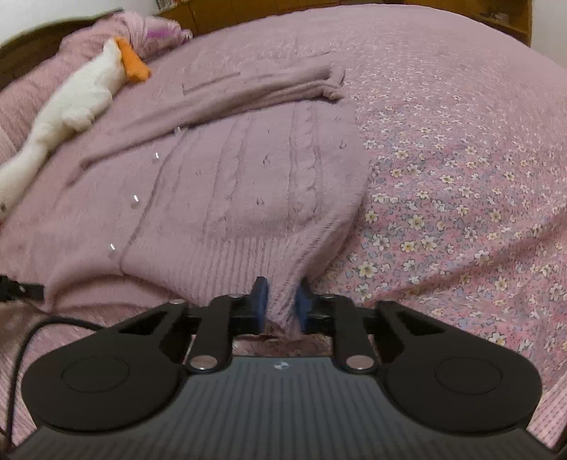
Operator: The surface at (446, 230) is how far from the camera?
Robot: The camera is 0.175 metres from the surface at (446, 230).
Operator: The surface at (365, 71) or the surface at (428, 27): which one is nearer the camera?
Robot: The closer one is the surface at (365, 71).
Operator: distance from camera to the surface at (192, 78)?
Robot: Somewhere near 0.604 metres.
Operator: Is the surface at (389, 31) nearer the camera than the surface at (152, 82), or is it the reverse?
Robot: The surface at (389, 31) is closer.
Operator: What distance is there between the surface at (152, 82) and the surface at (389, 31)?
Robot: My estimate is 0.783 metres.
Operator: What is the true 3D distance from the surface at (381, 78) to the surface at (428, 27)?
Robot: Estimated: 0.570 metres.
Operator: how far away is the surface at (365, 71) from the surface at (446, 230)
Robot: Somewhere around 0.353 metres.
